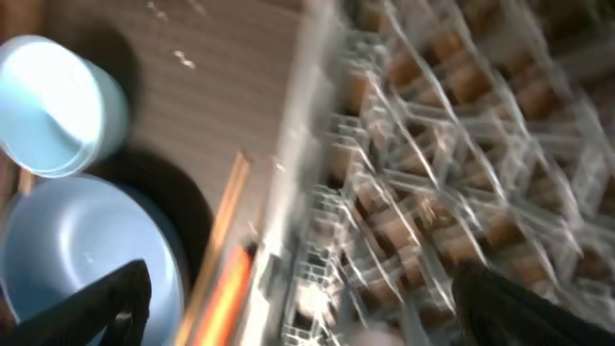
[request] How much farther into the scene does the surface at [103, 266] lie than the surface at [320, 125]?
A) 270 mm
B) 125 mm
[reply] B)
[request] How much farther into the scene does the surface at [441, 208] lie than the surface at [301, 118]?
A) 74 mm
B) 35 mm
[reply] A)
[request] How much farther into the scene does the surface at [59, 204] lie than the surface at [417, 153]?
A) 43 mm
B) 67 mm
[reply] B)
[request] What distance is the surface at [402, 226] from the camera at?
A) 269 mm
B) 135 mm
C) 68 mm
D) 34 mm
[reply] A)
